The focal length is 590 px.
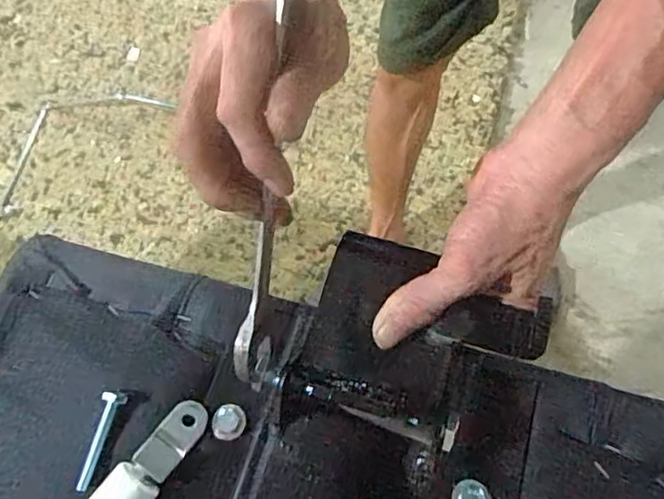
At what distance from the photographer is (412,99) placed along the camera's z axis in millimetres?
782

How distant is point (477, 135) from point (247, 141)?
931 millimetres

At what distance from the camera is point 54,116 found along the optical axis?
4.104 feet

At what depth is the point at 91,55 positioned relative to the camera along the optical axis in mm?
1314

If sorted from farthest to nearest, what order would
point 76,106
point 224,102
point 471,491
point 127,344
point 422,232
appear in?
point 76,106
point 422,232
point 127,344
point 471,491
point 224,102

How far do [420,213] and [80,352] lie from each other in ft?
2.545

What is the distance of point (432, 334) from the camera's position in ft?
1.008

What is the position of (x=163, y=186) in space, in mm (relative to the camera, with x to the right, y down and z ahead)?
(-322, -124, 1153)

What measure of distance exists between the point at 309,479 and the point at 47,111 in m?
1.178

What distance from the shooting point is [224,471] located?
0.333 m

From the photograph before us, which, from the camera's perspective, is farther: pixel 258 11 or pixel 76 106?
pixel 76 106

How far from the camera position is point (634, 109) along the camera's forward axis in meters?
0.271

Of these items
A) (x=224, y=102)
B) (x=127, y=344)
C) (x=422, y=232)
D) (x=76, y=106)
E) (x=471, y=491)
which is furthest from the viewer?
(x=76, y=106)

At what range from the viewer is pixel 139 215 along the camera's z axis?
113.7cm

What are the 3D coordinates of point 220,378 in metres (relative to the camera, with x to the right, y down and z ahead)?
(-0.064, 0.074, 0.352)

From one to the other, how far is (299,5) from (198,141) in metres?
0.086

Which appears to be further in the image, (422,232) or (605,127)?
(422,232)

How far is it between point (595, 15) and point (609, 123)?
0.060 meters

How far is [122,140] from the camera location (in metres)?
1.212

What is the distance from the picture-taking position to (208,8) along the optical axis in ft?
4.352

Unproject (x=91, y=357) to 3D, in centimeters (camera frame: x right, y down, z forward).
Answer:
(-14.5, 6.4, 37.3)

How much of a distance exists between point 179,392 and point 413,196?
2.603ft

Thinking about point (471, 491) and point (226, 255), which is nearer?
point (471, 491)
